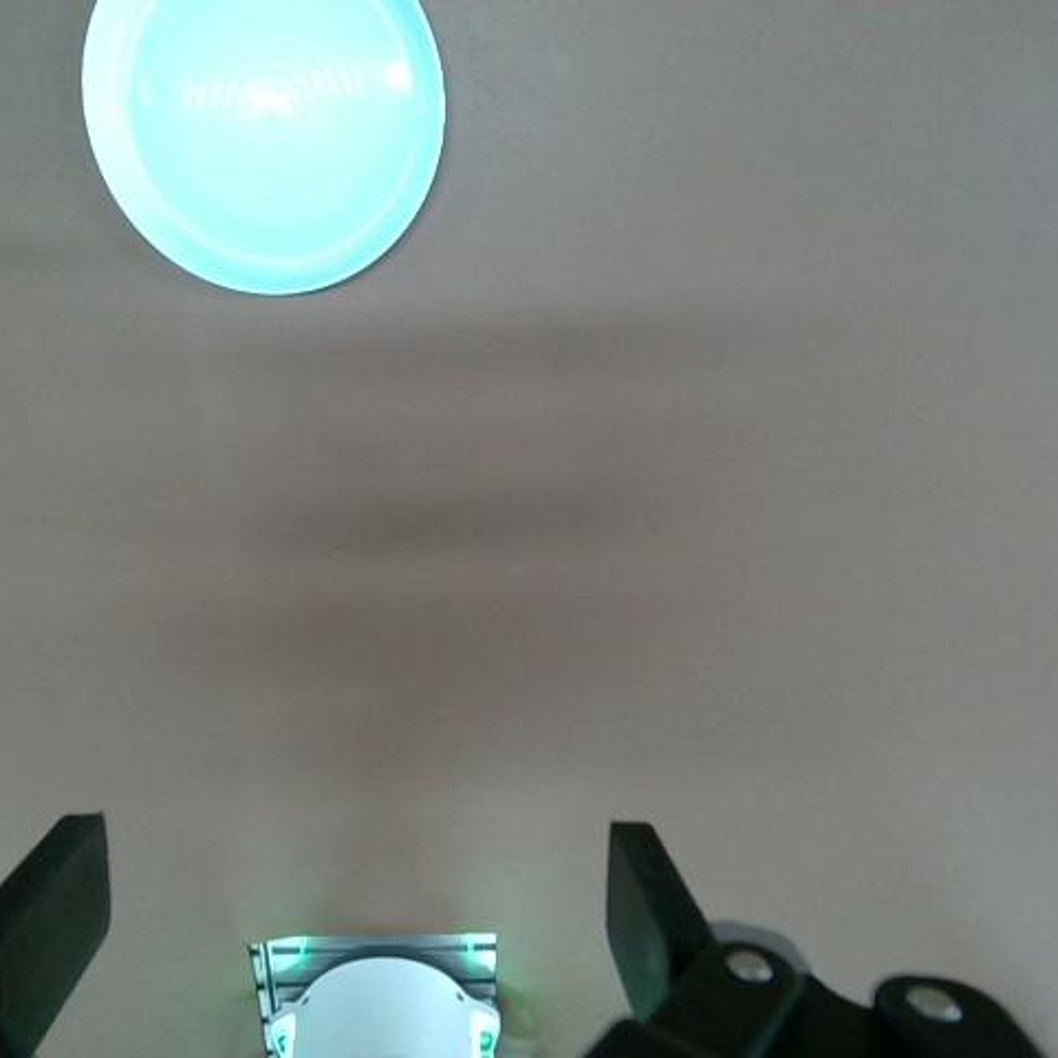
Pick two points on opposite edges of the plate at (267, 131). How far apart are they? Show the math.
Physical size ≈ 18.1 cm
Edge pixels: (93, 147), (439, 147)
Apparent size = 439 - 93 = 346 px
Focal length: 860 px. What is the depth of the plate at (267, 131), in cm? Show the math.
Distance from the camera = focal length * physical size / apparent size = 860 * 18.1 / 346 = 45.0 cm
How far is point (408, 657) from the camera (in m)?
0.579
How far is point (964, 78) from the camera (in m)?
0.445
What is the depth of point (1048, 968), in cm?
69.3
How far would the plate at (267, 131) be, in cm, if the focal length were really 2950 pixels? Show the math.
Distance from the camera = focal length * physical size / apparent size = 2950 * 18.1 / 346 = 154.3 cm
